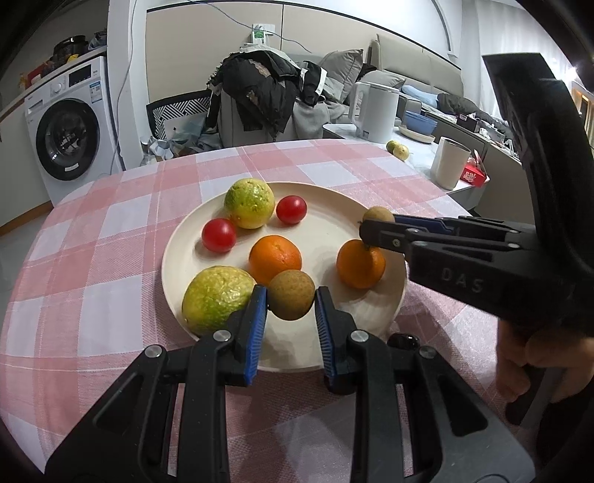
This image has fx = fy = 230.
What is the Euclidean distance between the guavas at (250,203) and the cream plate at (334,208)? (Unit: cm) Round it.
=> 11 cm.
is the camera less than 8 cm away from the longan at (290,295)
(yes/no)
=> No.
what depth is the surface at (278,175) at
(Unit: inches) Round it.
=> 15 in.
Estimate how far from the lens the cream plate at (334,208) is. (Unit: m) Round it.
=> 0.28 m.
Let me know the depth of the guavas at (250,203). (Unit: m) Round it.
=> 0.23 m.
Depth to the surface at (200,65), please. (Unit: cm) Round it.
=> 133 cm.
